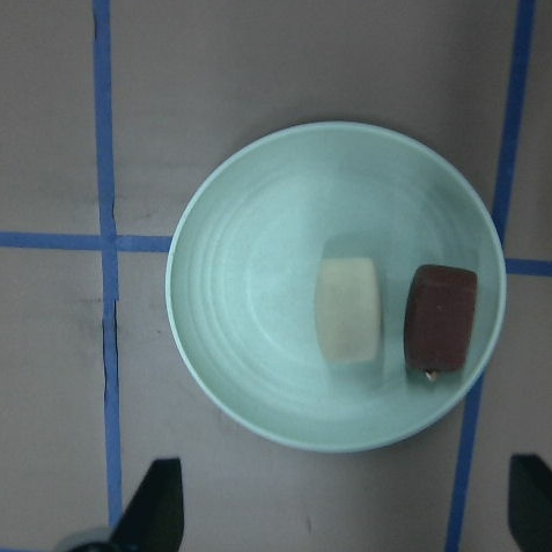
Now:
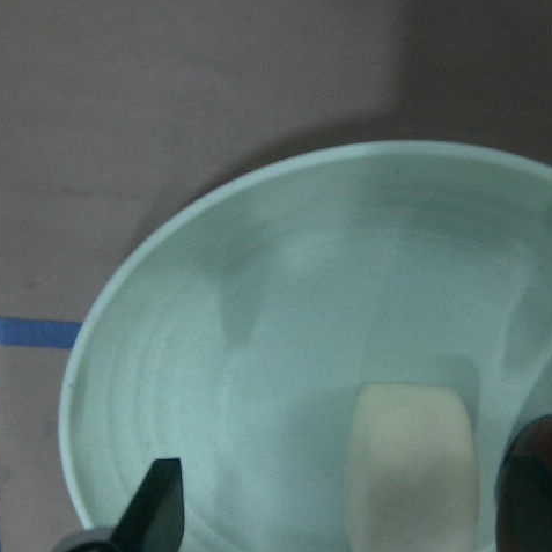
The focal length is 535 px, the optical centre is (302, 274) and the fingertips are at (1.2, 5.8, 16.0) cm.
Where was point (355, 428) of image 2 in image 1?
[318, 282]
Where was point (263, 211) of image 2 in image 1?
[263, 165]
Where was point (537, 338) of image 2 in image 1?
[412, 229]
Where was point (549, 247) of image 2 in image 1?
[409, 179]
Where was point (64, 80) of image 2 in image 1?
[166, 111]
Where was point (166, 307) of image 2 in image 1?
[216, 221]
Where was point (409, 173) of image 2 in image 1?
[332, 141]
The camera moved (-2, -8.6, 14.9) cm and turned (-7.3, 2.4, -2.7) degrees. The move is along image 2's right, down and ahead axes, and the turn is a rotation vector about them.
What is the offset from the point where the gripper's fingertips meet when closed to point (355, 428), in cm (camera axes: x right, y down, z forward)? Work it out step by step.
Match in image 1: (318, 282)
Lens distortion: small
Without the rotation = (318, 282) rotated by (7.3, -2.4, 2.7) degrees = (297, 214)
Disparity in y = 214 - 428 = -214 px
Pixels from centre = 214 - 274 = -60 px
Depth = (focal length × move down - pixels from centre × move ahead) / disparity = (535 × (-8.6) - (-60) × 14.9) / (-214) = (-4601 - (-894)) / (-214) = -3707 / (-214) = 17.3 cm
Right of the camera = (x - centre x) × depth / focal length = (355 - 302) × 17.3 / 535 = 1.7 cm
Down from the camera = (y - centre y) × depth / focal length = (428 - 274) × 17.3 / 535 = 5.0 cm
From the fingertips = (right, down, depth) - fingertips = (1.7, 5.0, 17.3) - (1.2, 5.8, 16.0) = (0.5, -0.8, 1.3) cm
Would the fingertips close on that exact spot? maybe
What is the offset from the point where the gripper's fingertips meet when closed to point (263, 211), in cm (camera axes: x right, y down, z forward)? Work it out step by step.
Match in image 1: (263, 165)
Lens distortion: small
Without the rotation = (263, 165) rotated by (7.3, -2.4, 2.7) degrees = (246, 89)
Disparity in y = 89 - 211 = -122 px
Pixels from centre = 89 - 274 = -185 px
Depth = (focal length × move down - pixels from centre × move ahead) / disparity = (535 × (-8.6) - (-185) × 14.9) / (-122) = (-4601 - (-2756.5)) / (-122) = -1844.5 / (-122) = 15.1 cm
Right of the camera = (x - centre x) × depth / focal length = (263 - 302) × 15.1 / 535 = -1.1 cm
Down from the camera = (y - centre y) × depth / focal length = (211 - 274) × 15.1 / 535 = -1.8 cm
From the fingertips = (right, down, depth) - fingertips = (-1.1, -1.8, 15.1) - (1.2, 5.8, 16.0) = (-2.3, -7.6, -0.9) cm
Would the fingertips close on that exact spot? no
